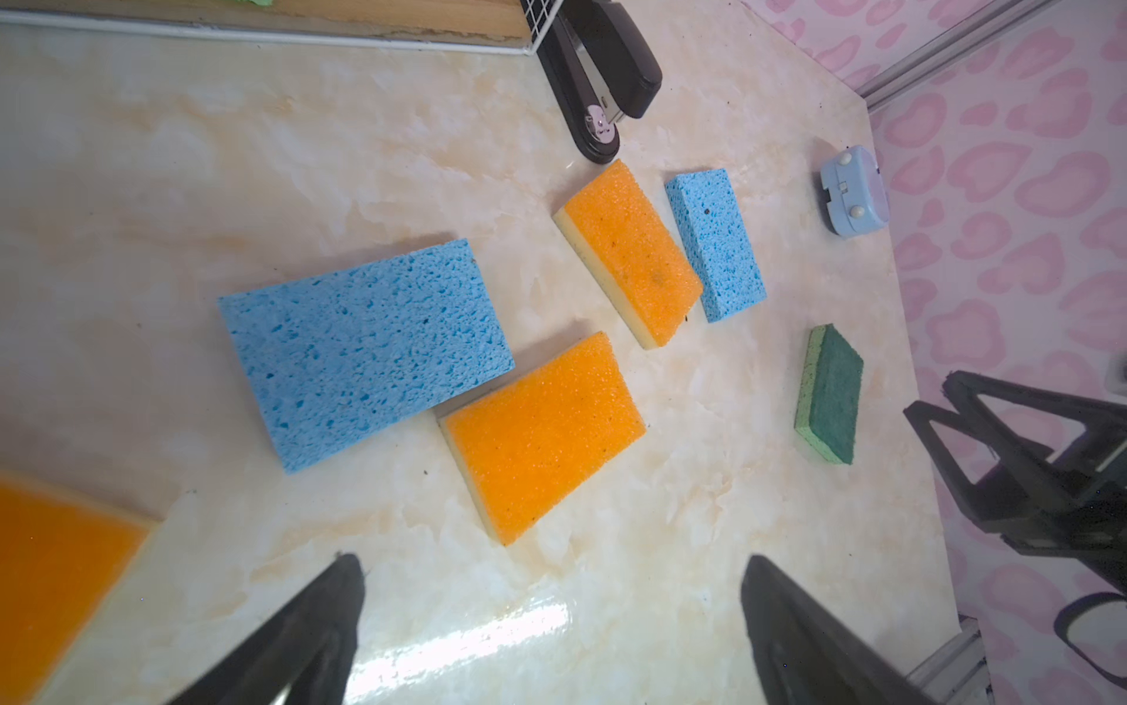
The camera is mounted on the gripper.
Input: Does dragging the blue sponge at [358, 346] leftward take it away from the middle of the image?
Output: yes
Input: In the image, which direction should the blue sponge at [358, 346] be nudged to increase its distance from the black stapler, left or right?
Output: left
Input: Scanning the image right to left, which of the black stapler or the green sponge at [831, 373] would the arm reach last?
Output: the black stapler
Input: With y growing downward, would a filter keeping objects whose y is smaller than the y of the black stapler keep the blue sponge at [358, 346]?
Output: no
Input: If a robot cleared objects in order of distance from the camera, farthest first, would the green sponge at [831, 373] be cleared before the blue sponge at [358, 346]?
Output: yes
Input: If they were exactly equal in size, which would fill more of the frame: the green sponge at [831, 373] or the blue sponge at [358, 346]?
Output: the blue sponge
